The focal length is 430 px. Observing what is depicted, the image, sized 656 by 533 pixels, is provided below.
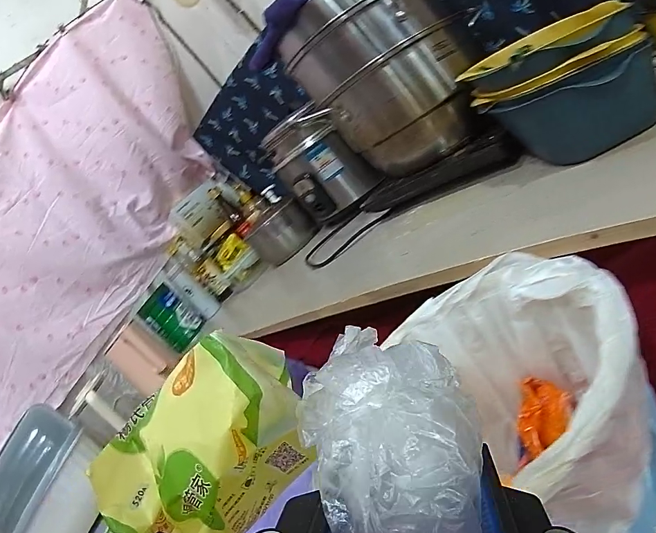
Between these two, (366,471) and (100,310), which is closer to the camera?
(366,471)

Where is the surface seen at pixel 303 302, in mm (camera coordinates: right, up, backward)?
(-38, -55, -667)

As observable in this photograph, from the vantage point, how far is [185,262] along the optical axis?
126.6 cm

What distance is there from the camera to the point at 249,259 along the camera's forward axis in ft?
3.693

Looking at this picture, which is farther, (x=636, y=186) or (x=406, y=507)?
(x=636, y=186)

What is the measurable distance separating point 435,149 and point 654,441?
488 millimetres

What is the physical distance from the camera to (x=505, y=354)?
376 millimetres

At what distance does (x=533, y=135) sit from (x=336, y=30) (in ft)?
0.994

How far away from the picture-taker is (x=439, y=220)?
0.541m

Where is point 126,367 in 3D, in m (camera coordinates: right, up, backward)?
(-0.540, -0.235, -1.024)

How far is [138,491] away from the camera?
7.60 inches

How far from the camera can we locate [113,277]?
4.023 ft

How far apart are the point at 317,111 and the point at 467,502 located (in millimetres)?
634

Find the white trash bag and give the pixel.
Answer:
(584, 388)

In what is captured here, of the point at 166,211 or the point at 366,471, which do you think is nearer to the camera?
the point at 366,471

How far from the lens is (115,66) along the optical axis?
1.232 meters

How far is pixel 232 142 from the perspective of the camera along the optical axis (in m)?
1.398

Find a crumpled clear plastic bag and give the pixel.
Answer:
(397, 478)

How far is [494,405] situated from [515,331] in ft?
0.320
